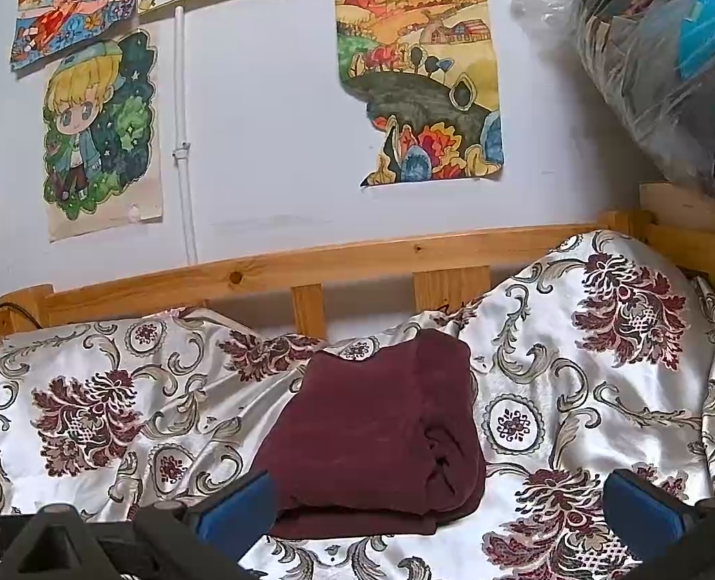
[INFO] point (x=612, y=171) distance from lens (meters): 0.80
[INFO] lens-to-point (x=311, y=67) distance (meters): 0.80
[INFO] spatial distance point (x=311, y=67) to point (x=426, y=320) (meters): 0.46
[INFO] point (x=346, y=376)–point (x=486, y=228) distance (meters): 0.39
[INFO] direct distance point (x=84, y=237)–point (x=568, y=188) (meters): 0.86
[INFO] depth to point (x=346, y=376) (meters): 0.58
[INFO] estimated depth of point (x=568, y=188) (meters): 0.81
